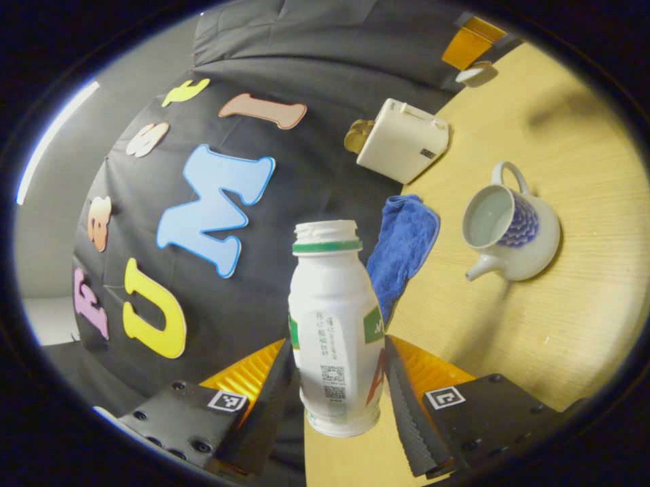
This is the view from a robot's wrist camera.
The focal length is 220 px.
Which is farther away in this picture, the spot at pixel (440, 115) or the spot at pixel (443, 175)?
(A) the spot at pixel (443, 175)
(B) the spot at pixel (440, 115)
B
Depth check: which is nearer the camera, the spot at pixel (430, 343) or the spot at pixel (304, 297)?
(A) the spot at pixel (304, 297)
(B) the spot at pixel (430, 343)
A
How far into the scene is the spot at pixel (325, 192), counting from the camera?
(A) 0.561 m
(B) 0.280 m
(C) 1.121 m
A
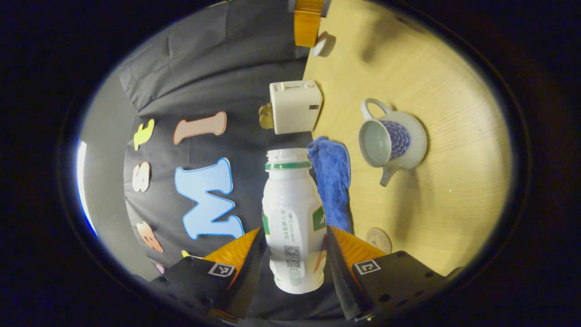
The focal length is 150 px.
Which is farther away in this picture, the spot at pixel (213, 216) or the spot at pixel (278, 228)?
(A) the spot at pixel (278, 228)
(B) the spot at pixel (213, 216)
B
Depth check: which is nearer the camera, the spot at pixel (283, 224) or the spot at pixel (248, 187)?
(A) the spot at pixel (248, 187)
(B) the spot at pixel (283, 224)
B
How far into the scene is the spot at pixel (273, 217), counting from the camera?
(A) 0.047 m
(B) 0.209 m
(C) 0.099 m
(D) 0.022 m
C
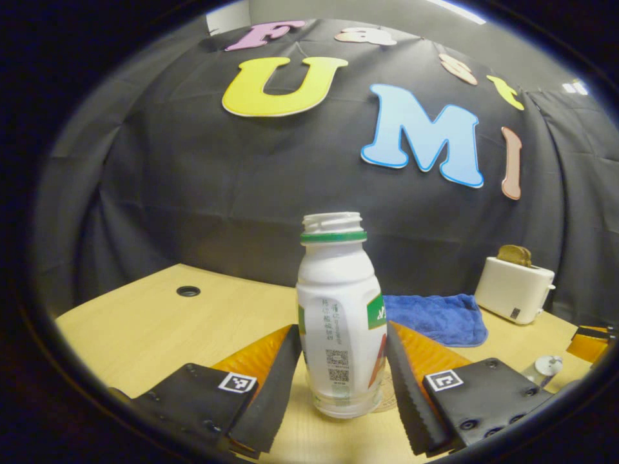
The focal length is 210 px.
Which is farther away in this picture, the spot at pixel (391, 249) or the spot at pixel (359, 236)?
(A) the spot at pixel (359, 236)
(B) the spot at pixel (391, 249)
B
Depth check: which is nearer the camera, the spot at pixel (380, 321) or the spot at pixel (503, 217)?
(A) the spot at pixel (380, 321)
(B) the spot at pixel (503, 217)
A
How far into the scene is the spot at pixel (269, 216), counting from the camera?
(A) 0.473 m
(B) 0.754 m
A
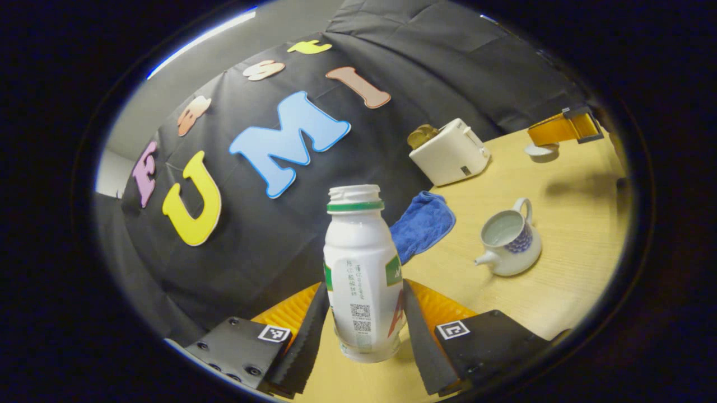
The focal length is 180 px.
Which is farther away in this picture, the spot at pixel (304, 87) or the spot at pixel (233, 280)?
(A) the spot at pixel (304, 87)
(B) the spot at pixel (233, 280)
A
Depth check: which is nearer the camera, the spot at pixel (415, 142) or the spot at pixel (438, 306)?
(A) the spot at pixel (415, 142)
(B) the spot at pixel (438, 306)
B
How far into the scene is the spot at pixel (486, 235), counting from the camera?
(A) 0.161 m
(B) 0.077 m
(C) 0.037 m
A
